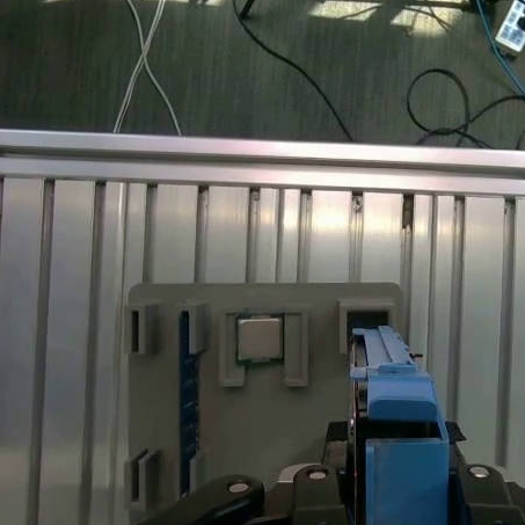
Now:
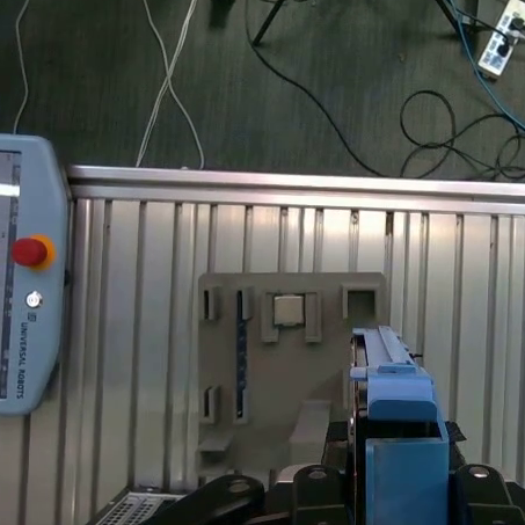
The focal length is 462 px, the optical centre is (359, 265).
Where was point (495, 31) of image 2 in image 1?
[515, 0]
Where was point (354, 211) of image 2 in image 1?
[356, 193]
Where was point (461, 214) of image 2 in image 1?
[512, 199]
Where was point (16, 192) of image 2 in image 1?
out of view
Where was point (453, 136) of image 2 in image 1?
[467, 121]
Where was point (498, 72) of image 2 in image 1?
[518, 48]
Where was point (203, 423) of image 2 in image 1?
[132, 508]
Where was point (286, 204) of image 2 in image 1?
[258, 183]
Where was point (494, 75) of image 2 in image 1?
[513, 52]
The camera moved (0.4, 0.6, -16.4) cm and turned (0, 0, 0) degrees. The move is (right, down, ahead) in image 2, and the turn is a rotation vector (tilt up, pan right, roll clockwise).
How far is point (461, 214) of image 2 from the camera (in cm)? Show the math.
Match in image 1: (512, 199)
Lens distortion: small
Corrected for the turn = (512, 199) rotated by (0, 0, 0) degrees = (512, 199)
Parallax in x = 512 - 461 = 51 px
Pixels from centre = 512 - 359 = 153 px
Depth = (focal length * move right - pixels from centre * move ahead) / parallax = (462 * 0.4 - 153 * (-16.4)) / 51 = (184.8 - (-2509.2)) / 51 = 2694 / 51 = 52.8 cm
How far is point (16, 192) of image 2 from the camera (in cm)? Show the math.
Match in image 1: out of view, so can't triangulate
Depth by eye ≈ 48.5 cm
